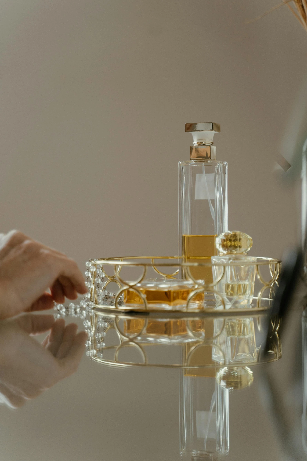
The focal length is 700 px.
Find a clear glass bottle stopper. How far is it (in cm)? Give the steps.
Pixel: (233, 242)
Edge pixels: (215, 243), (252, 242)
Span in the image = sqrt((252 - 215)^2 + (243 - 242)^2) = 37 px
Physical span: about 3.2 cm
Depth = focal length * physical span / span in the image = 700 * 3.2 / 37 = 60.5 cm
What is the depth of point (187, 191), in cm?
71.1
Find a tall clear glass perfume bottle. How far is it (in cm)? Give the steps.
Pixel: (201, 199)
Edge pixels: (198, 278), (204, 123)
Span in the image = sqrt((204 - 198)^2 + (278 - 123)^2) = 155 px
Physical span: about 15.6 cm
Depth = focal length * physical span / span in the image = 700 * 15.6 / 155 = 70.5 cm
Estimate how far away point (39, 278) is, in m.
0.585
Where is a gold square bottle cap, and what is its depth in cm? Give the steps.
Pixel: (203, 139)
Edge pixels: (202, 121), (203, 159)
Span in the image = sqrt((203 - 202)^2 + (159 - 121)^2) = 38 px
Physical span: about 3.8 cm
Depth = focal length * physical span / span in the image = 700 * 3.8 / 38 = 70.0 cm
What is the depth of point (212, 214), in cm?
69.9
